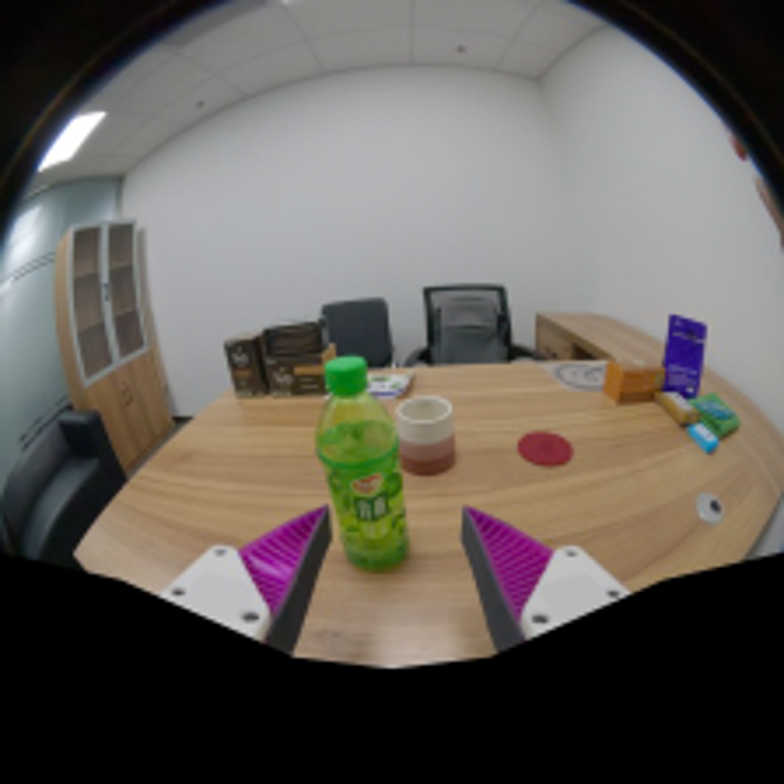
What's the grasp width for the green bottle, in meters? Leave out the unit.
0.053
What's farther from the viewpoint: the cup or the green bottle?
cup
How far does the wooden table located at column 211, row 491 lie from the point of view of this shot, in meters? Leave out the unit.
0.367
